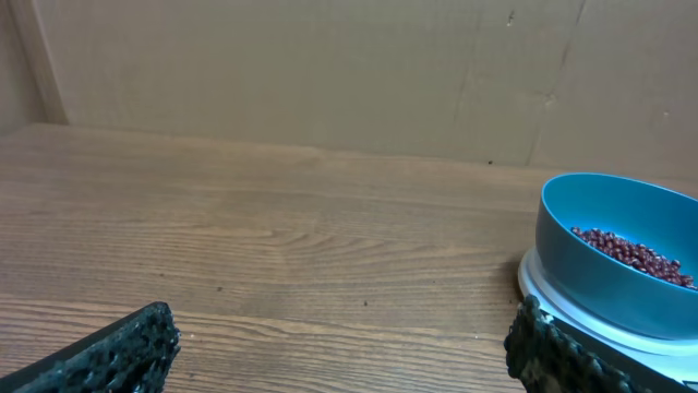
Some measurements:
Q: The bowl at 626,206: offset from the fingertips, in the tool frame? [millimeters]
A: 277 millimeters right, 91 millimeters down, 242 millimeters forward.
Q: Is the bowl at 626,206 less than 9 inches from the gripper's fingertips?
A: No.
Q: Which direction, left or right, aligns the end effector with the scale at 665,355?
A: Right.
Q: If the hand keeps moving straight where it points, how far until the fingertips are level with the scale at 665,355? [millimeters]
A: 112 millimeters.
